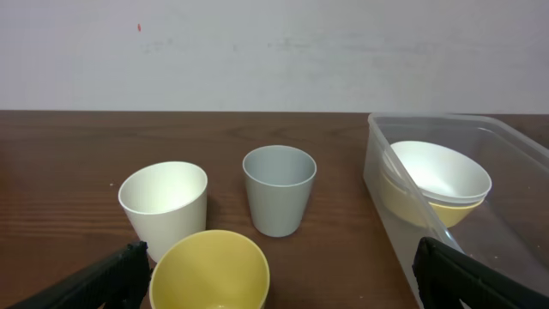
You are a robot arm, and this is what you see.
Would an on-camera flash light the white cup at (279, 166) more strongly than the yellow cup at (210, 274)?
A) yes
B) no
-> B) no
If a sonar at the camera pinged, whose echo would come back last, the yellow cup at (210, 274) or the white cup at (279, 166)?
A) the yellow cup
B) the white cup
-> B) the white cup
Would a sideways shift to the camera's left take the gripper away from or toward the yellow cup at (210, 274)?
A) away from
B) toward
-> B) toward
